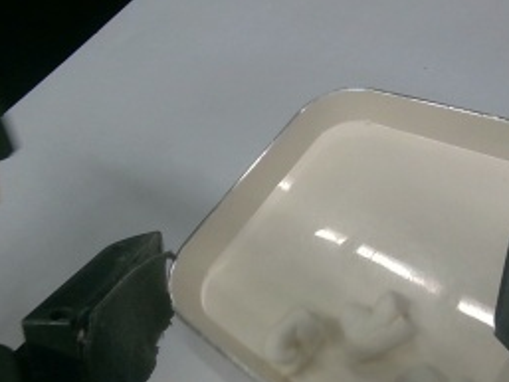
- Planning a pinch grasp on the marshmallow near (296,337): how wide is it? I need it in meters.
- approximately 0.024 meters
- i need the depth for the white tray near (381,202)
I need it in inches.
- approximately 8.1 inches
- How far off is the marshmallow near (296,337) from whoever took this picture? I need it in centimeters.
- approximately 16.6 centimeters
